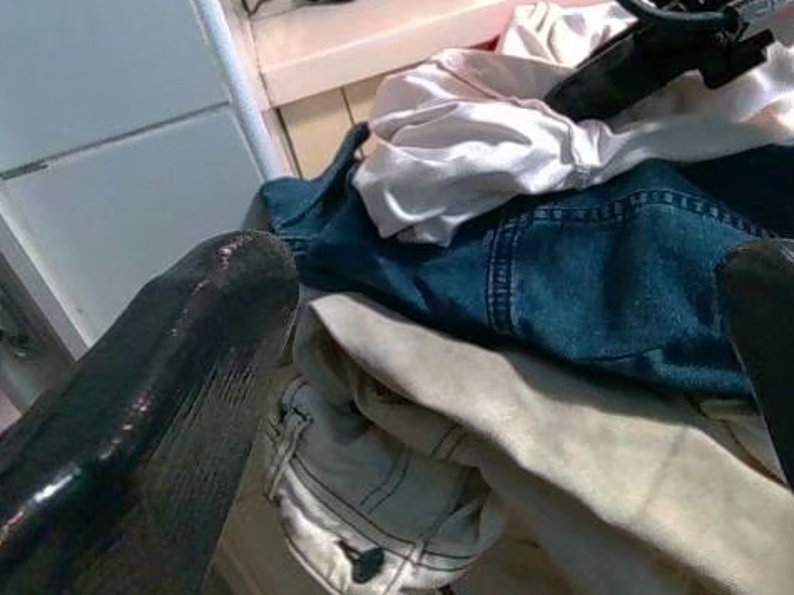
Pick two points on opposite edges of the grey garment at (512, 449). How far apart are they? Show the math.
Actual size ≈ 20.7 cm
Edges: (266, 449), (746, 449)
Apparent size = 746 − 266 = 480 px
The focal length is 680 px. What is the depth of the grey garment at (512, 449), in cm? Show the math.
Distance = focal length × actual size / apparent size = 680 × 20.7 / 480 = 29.3 cm
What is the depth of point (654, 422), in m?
0.256
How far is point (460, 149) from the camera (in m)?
0.302
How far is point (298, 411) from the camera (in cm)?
31.3
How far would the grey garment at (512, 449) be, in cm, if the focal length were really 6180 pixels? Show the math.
Distance = focal length × actual size / apparent size = 6180 × 20.7 / 480 = 266.5 cm
